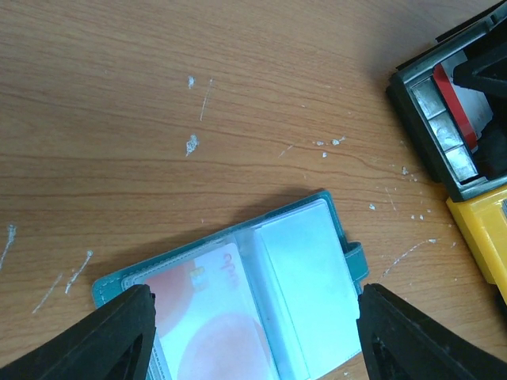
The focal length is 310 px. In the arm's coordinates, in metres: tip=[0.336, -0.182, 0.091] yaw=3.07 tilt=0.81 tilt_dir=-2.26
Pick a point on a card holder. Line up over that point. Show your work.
Card holder: at (263, 292)
Spot straight below the gripper: (185, 286)
Error right in the image ~ 0.046 m
Error up in the image ~ -0.007 m
Image right, in the arm's axes = (cos(yaw), sin(yaw)) = (cos(3.07), sin(3.07)) = (-0.997, 0.072)
Image up, in the arm's axes = (-sin(yaw), cos(yaw)) = (-0.072, -0.997)
Move = error right * image right + error up * image up = 0.046 * (-0.997, 0.072) + (-0.007) * (-0.072, -0.997) = (-0.045, 0.010) m
Target = tip + move = (0.336, -0.182) + (-0.045, 0.010) = (0.291, -0.172) m
Distance to move = sqrt((-0.045)**2 + 0.010**2) = 0.046 m
Lined up already (within 0.02 m)? 0.046 >= 0.02, so no
